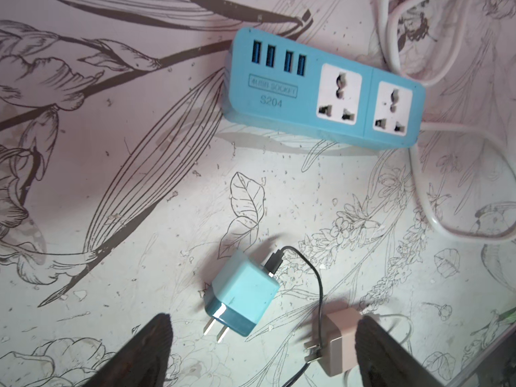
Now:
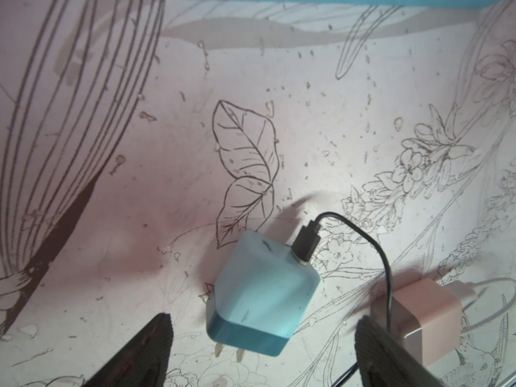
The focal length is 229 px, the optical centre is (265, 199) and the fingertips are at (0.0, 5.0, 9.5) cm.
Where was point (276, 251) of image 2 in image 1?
[256, 264]
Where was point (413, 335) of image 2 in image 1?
[335, 342]
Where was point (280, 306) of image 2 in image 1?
[254, 299]
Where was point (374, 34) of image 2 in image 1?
[323, 153]
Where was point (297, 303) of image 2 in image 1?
[264, 299]
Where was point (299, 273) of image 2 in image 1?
[268, 279]
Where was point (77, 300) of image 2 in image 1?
[119, 278]
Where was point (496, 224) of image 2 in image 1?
[398, 276]
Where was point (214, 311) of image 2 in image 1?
[212, 296]
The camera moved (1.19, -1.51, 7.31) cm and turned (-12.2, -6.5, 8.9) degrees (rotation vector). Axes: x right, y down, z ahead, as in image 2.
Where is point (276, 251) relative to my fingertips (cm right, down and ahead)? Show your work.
Match in image 1: (256, 264)
Lens distortion: small, but non-square pixels can throw off triangulation
Depth by eye ~ 10.8 cm
Right of the camera ~ 0.5 cm
Down from the camera ~ 2.3 cm
Offset = (right, down, depth) - fingertips = (0.5, 2.3, 10.8) - (0.0, 5.0, 9.5) = (0.5, -2.7, 1.3) cm
Between the fingers? no
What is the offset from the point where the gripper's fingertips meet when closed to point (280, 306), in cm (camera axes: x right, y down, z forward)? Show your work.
Match in image 1: (254, 299)
Lens distortion: small
Corrected for the turn = (254, 299) rotated by (12.2, 6.5, -8.9) degrees = (291, 244)
Disparity in y = 244 - 306 = -62 px
Pixels from centre = 244 - 199 = 45 px
Depth = (focal length * move down - pixels from centre * move ahead) / disparity = (229 * (-1.51) - 45 * 7.31) / (-62) = (-345.79 - 328.95) / (-62) = -674.74 / (-62) = 10.9 cm
Right of the camera ~ 0.7 cm
Down from the camera ~ 4.8 cm
Offset = (right, down, depth) - fingertips = (0.7, 4.8, 10.9) - (0.0, 5.0, 9.5) = (0.7, -0.2, 1.4) cm
Between the fingers? maybe
